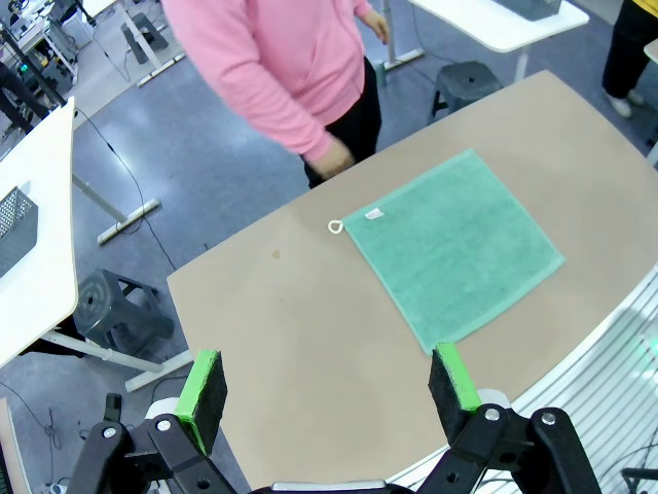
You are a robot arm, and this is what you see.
Any idea how far the towel near (452,242) is from the spot at pixel (235,121)? No need to be exact. Answer in a sentence.
The distance separating the towel near (452,242) and the spot at pixel (235,121) is roughly 2.0 meters.
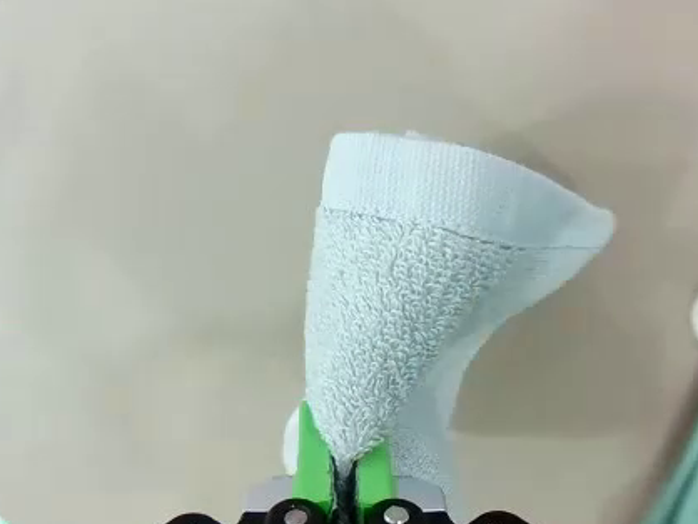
Any idea how far the spot at pixel (354,39) is from the spot at pixel (10,236)? No need to be exact. Answer in a sentence.
The distance separating the spot at pixel (354,39) and the spot at pixel (10,236) is roughly 0.4 meters.
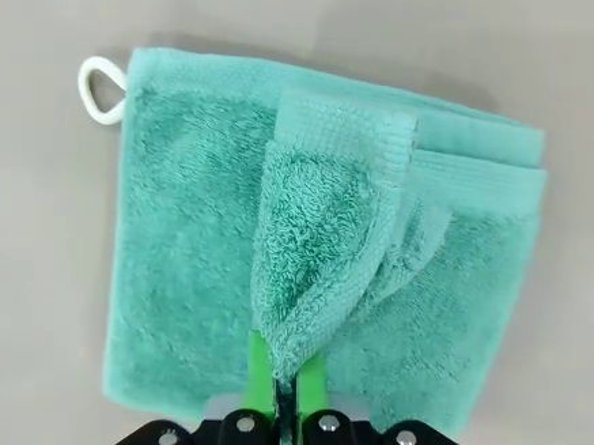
Any idea how far the spot at pixel (211,4) is from the spot at pixel (322,230)? No need to be exact. Answer in a sentence.
The distance separating the spot at pixel (211,4) and the spot at pixel (322,230) is roughly 0.1 meters.
